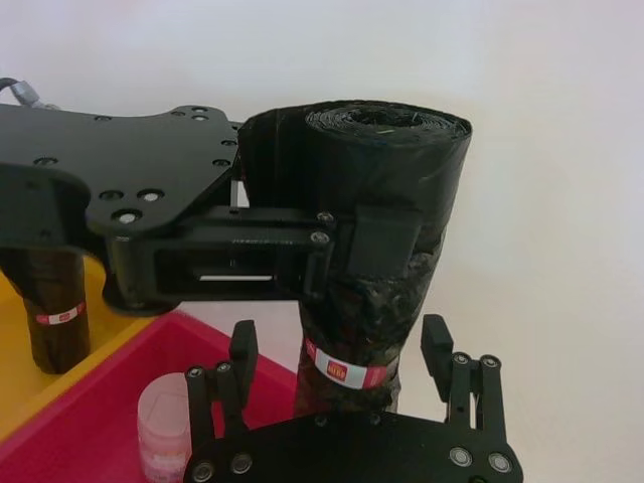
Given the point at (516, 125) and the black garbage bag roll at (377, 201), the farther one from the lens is the point at (516, 125).
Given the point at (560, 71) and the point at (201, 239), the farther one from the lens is the point at (560, 71).
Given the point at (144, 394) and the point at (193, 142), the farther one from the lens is the point at (144, 394).
